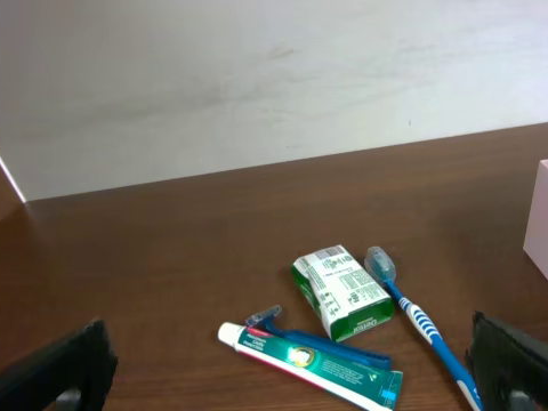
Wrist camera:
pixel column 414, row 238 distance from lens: 388 mm.
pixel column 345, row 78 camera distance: 555 mm.
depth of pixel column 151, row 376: 306 mm.
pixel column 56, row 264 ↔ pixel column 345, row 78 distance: 476 mm.
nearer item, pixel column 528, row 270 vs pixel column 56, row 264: Pixel column 528, row 270.
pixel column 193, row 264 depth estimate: 430 mm.
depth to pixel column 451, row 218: 403 mm.
